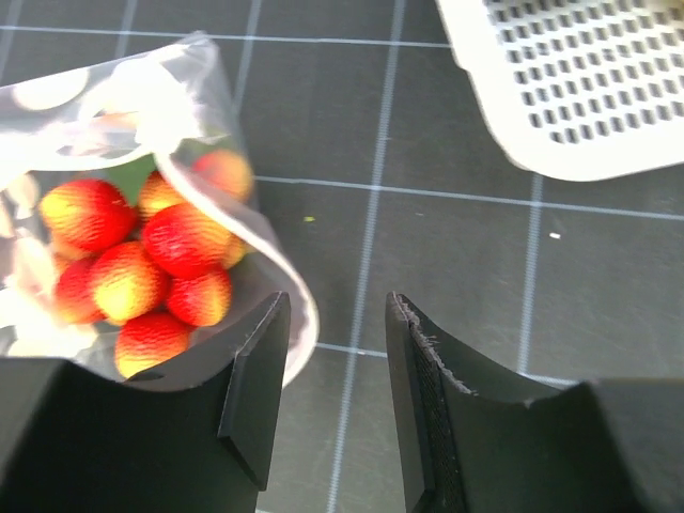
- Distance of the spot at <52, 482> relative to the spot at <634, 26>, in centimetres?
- 35.9 centimetres
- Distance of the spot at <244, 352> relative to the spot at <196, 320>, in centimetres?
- 15.2 centimetres
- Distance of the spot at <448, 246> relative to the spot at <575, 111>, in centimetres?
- 11.9 centimetres
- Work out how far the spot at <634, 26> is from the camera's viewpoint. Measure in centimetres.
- 26.9 centimetres
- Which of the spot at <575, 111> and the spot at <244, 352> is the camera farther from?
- The spot at <575, 111>
